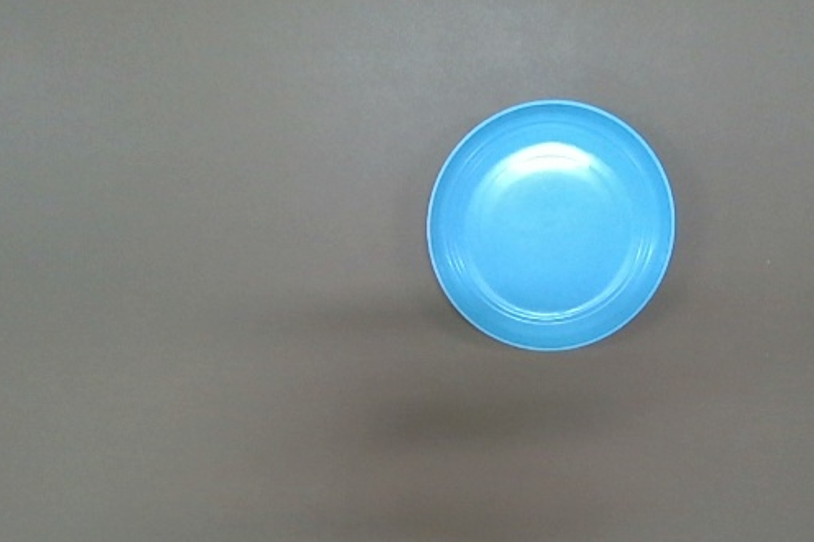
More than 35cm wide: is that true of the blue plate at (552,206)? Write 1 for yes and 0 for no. 0
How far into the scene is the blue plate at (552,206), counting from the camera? 519mm
